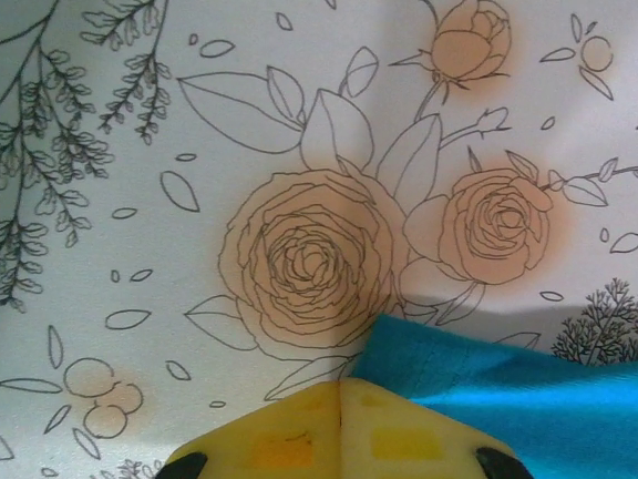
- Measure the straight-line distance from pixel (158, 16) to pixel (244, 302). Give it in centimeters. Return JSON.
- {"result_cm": 5.8}
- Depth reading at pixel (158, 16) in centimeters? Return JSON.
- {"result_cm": 8.2}
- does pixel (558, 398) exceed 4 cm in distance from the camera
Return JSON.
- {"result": true}
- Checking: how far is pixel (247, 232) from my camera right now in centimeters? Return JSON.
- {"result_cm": 8.8}
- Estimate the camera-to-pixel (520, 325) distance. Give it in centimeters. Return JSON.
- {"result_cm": 9.7}
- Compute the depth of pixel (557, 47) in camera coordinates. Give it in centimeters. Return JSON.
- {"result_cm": 9.1}
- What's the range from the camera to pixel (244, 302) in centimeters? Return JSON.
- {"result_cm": 9.0}
